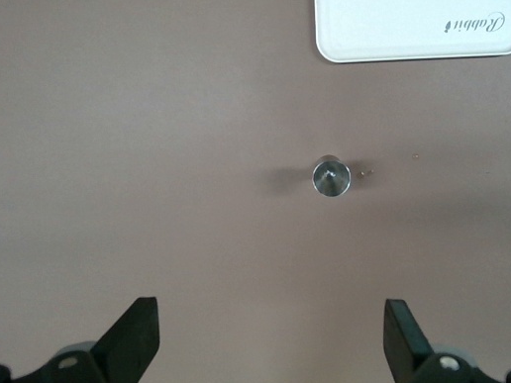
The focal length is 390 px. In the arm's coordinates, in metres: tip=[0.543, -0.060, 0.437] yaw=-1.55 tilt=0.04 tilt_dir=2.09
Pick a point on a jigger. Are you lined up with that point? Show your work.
Jigger: pixel (331, 176)
Where the gripper would land: (299, 186)
Gap right in the image ≈ 0.049 m
Gap up in the image ≈ 0.017 m
Image right, in the arm's axes = (cos(yaw), sin(yaw)) = (cos(-1.55), sin(-1.55)) = (0.021, -1.000)
Image up, in the arm's axes = (-sin(yaw), cos(yaw)) = (1.000, 0.021)
Move = gap right × image right + gap up × image up = 0.049 × (0.021, -1.000) + 0.017 × (1.000, 0.021) = (0.018, -0.049) m
Target = tip + move = (0.543, -0.060) + (0.018, -0.049) = (0.561, -0.109) m
Length of the move = √(0.018² + (-0.049)²) = 0.052 m
Lined up (within 0.02 m)? 0.052 ≥ 0.02, so no
